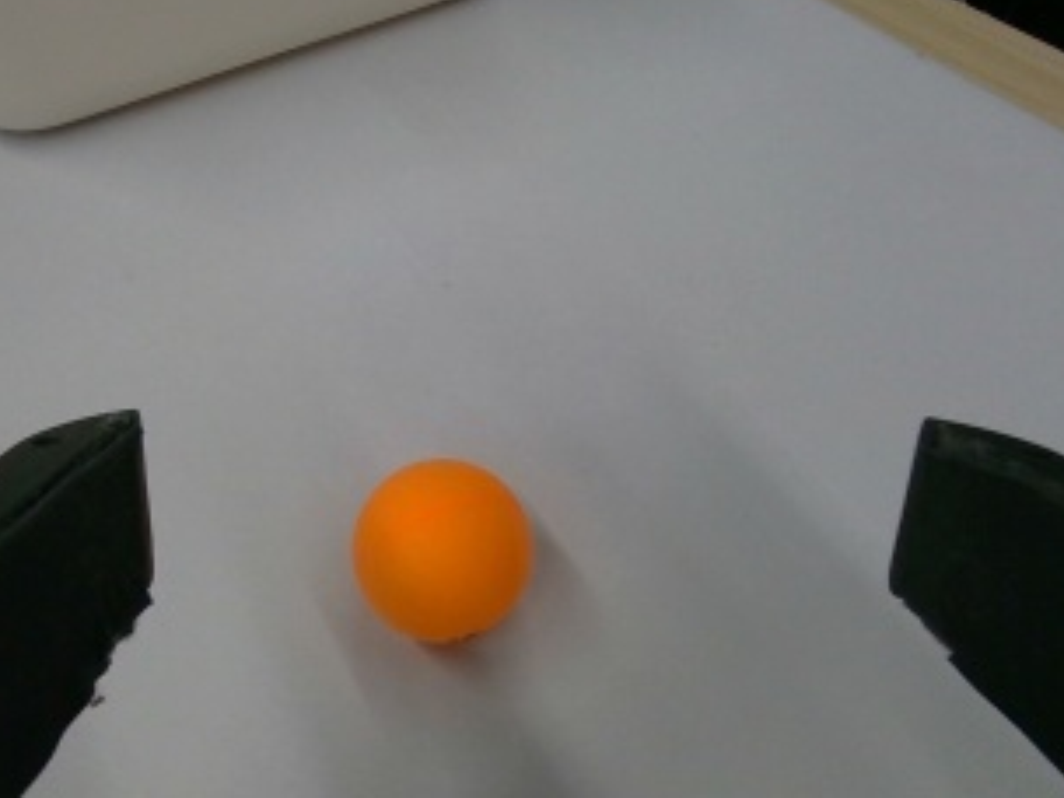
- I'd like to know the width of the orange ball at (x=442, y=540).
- Maybe 3.8 centimeters.
